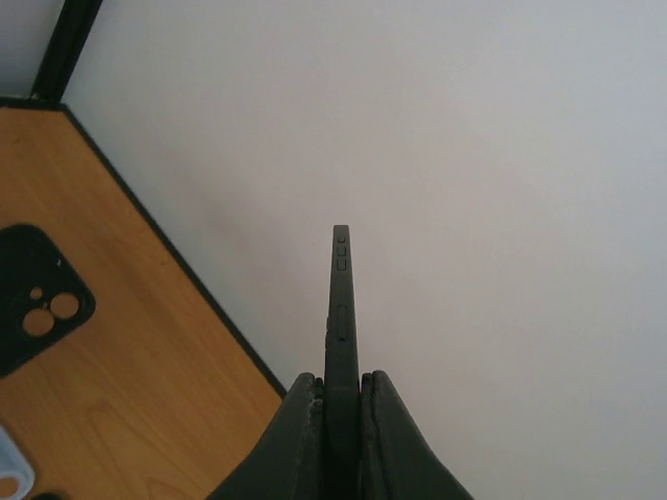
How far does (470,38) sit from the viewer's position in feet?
1.28

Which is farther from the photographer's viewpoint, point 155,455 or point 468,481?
point 468,481

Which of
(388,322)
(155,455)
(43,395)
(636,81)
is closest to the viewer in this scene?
(636,81)

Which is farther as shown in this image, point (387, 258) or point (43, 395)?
point (387, 258)

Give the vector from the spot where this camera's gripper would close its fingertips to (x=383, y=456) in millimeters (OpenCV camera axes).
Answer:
(6, -1, -35)

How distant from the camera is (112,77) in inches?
23.82

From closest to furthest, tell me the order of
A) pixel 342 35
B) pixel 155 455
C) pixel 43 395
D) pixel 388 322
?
pixel 43 395
pixel 155 455
pixel 342 35
pixel 388 322

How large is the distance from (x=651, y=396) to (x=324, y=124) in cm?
44.3

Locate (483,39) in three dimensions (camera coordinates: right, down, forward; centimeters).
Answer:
(14.3, -20.0, 38.6)

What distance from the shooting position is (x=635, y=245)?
0.37 meters

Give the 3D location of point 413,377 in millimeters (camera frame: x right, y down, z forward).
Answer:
(99, 160, 503)

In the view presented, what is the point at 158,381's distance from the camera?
459mm

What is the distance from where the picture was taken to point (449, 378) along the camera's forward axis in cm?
48.3

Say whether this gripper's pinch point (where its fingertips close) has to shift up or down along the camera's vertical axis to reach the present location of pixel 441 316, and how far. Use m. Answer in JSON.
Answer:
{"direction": "down", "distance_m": 0.046}

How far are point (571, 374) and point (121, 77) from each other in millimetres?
704

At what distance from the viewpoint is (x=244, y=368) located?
0.55 metres

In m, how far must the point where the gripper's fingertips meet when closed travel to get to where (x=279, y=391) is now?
0.51

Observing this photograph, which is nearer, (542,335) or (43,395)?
(43,395)

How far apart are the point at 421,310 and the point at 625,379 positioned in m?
0.21

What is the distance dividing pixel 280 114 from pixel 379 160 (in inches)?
5.48

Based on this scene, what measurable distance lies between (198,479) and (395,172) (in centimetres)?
38.9

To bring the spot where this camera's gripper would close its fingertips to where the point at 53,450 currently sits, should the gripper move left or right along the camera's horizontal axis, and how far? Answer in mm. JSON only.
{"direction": "left", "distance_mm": 248}

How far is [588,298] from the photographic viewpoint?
1.316 feet

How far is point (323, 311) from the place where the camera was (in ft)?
1.76

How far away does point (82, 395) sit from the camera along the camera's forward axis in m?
0.40

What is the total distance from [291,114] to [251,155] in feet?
0.26

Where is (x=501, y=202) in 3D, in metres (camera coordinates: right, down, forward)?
(0.172, -0.046, 0.414)
